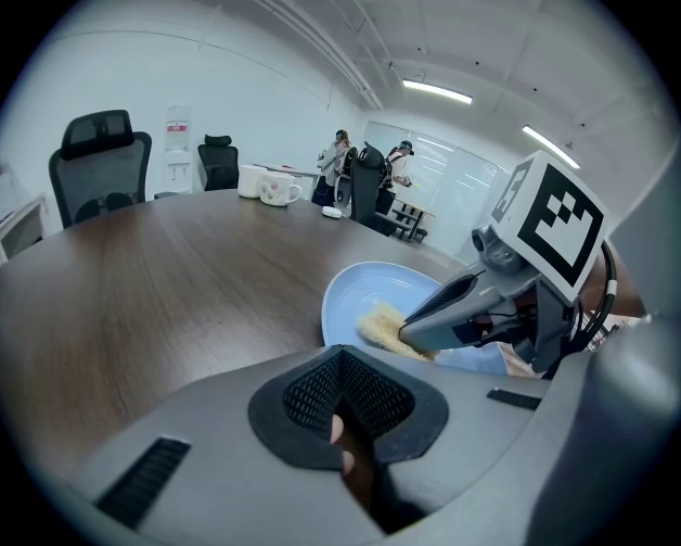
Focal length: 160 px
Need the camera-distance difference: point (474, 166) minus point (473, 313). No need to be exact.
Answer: 2.94 metres.
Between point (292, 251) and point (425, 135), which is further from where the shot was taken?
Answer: Point (425, 135).
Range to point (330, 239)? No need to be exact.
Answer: 0.36 metres.
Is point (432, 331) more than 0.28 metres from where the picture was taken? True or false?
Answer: False.
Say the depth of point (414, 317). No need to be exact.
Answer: 0.16 metres.
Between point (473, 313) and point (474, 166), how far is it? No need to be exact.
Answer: 5.22 metres.
